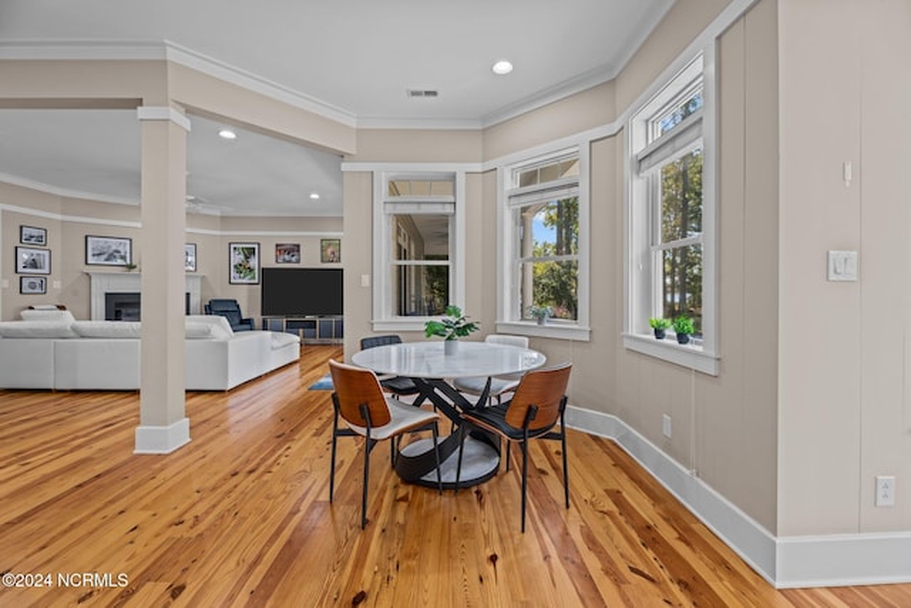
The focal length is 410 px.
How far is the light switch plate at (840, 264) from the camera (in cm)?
156.7
